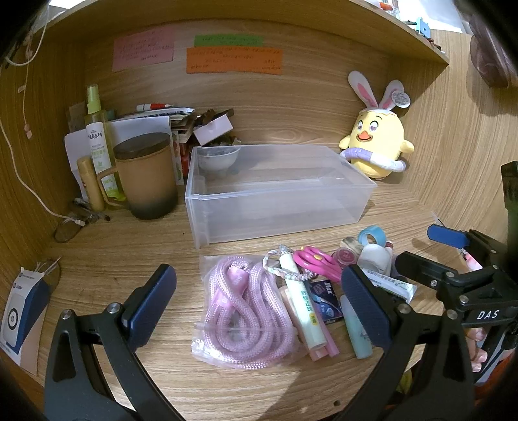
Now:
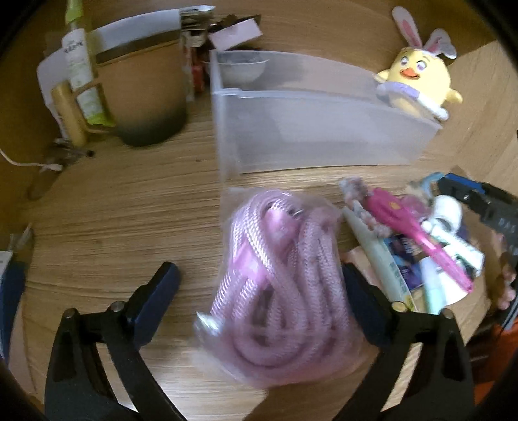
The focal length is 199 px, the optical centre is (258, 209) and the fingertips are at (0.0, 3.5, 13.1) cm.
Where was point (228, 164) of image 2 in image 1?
[200, 237]
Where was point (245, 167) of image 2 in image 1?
[213, 239]
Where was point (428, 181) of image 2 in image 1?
[363, 235]
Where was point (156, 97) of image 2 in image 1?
[156, 187]
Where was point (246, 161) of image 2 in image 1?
[213, 235]
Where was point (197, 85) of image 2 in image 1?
[184, 173]
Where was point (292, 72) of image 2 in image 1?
[262, 154]
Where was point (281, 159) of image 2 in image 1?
[238, 232]
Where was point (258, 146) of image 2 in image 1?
[222, 225]
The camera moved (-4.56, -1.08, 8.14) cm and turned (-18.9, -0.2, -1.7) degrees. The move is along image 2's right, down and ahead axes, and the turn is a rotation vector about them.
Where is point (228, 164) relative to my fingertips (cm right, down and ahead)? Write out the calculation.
Match in image 1: (200, 237)
Lens distortion: small
Corrected for the turn = (200, 237) rotated by (18.9, 0.2, 1.7) degrees = (200, 169)
Parallax in x = 200 - 228 = -28 px
Pixels from centre = 200 - 258 = -58 px
Depth = (focal length * move right - pixels from centre * move ahead) / parallax = (199 * (-4.56) - (-58) * 8.14) / (-28) = (-907.44 - (-472.12)) / (-28) = -435.32 / (-28) = 15.5 cm
Right of the camera = (x - centre x) * depth / focal length = (228 - 258) * 15.5 / 199 = -2.3 cm
Down from the camera = (y - centre y) * depth / focal length = (164 - 209) * 15.5 / 199 = -3.5 cm
Offset = (right, down, depth) - fingertips = (-2.3, -3.5, 15.5) - (0.0, 3.5, 13.1) = (-2.3, -7.0, 2.4) cm
Would the fingertips close on that exact spot? no
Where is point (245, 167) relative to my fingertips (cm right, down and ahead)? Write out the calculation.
Match in image 1: (213, 239)
Lens distortion: too large to triangulate
Estimated depth: about 15.9 cm
Right of the camera = (x - centre x) * depth / focal length = (245 - 258) * 15.9 / 199 = -1.0 cm
Down from the camera = (y - centre y) * depth / focal length = (167 - 209) * 15.9 / 199 = -3.4 cm
Offset = (right, down, depth) - fingertips = (-1.0, -3.4, 15.9) - (0.0, 3.5, 13.1) = (-1.0, -6.9, 2.8) cm
Would the fingertips close on that exact spot? no
